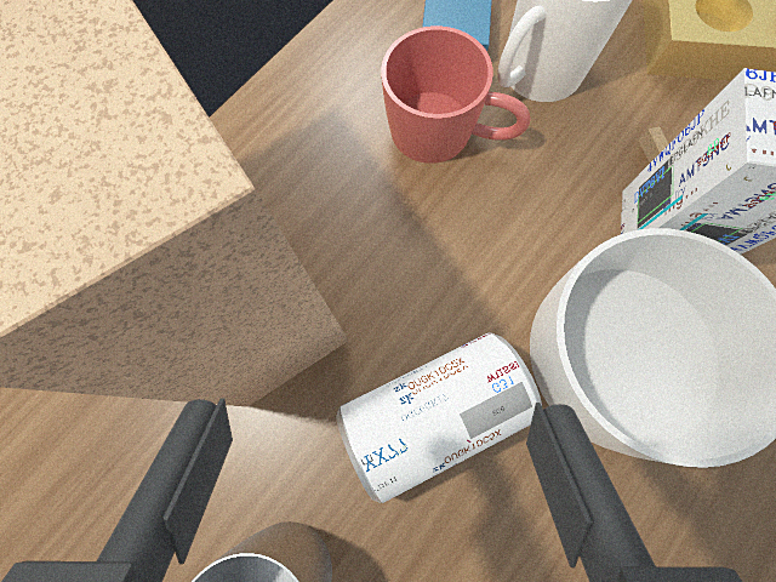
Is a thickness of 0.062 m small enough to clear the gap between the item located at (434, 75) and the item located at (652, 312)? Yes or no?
Yes.
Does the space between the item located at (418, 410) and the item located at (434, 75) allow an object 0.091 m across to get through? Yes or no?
Yes.
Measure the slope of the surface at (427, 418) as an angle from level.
2°.
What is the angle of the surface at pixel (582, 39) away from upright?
2°.
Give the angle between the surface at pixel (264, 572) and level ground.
0°.
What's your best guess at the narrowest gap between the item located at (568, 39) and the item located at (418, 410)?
0.208 m.
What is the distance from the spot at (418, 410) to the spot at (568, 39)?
0.293 m.
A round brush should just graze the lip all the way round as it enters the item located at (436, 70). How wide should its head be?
0.076 m.
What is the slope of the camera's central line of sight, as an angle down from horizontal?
74°.
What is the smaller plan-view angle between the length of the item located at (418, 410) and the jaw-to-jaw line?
27°.
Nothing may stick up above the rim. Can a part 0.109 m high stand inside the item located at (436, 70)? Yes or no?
No.
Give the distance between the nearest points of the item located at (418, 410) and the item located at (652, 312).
0.016 m.
